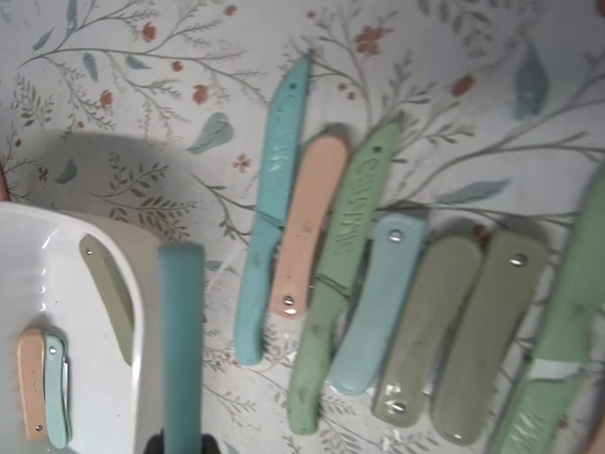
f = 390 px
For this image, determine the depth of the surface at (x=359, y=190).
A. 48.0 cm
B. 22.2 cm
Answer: B.
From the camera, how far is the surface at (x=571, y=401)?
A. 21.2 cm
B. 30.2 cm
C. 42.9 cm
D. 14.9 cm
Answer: A.
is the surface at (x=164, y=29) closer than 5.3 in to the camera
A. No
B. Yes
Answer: A.
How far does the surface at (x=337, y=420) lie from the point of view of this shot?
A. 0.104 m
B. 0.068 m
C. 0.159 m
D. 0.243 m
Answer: D.
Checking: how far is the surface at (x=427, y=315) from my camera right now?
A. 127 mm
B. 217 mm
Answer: B.
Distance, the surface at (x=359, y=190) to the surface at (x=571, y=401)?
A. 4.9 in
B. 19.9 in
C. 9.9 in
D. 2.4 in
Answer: A.
